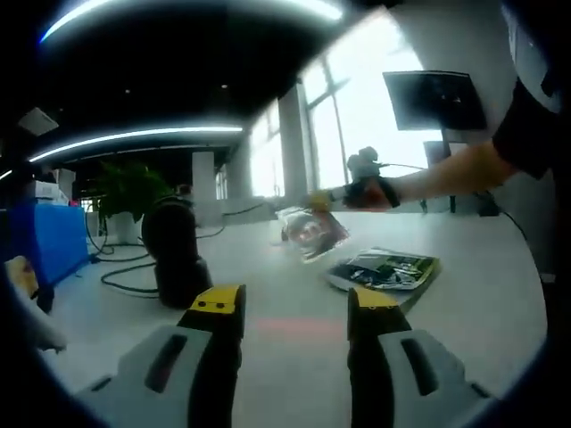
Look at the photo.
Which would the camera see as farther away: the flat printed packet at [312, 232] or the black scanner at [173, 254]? The flat printed packet
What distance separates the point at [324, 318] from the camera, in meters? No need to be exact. Approx. 0.19 m
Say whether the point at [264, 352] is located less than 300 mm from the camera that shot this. Yes
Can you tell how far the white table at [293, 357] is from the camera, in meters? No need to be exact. Approx. 0.13 m
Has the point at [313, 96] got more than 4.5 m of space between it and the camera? No
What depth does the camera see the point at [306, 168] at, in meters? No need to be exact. Approx. 2.42 m
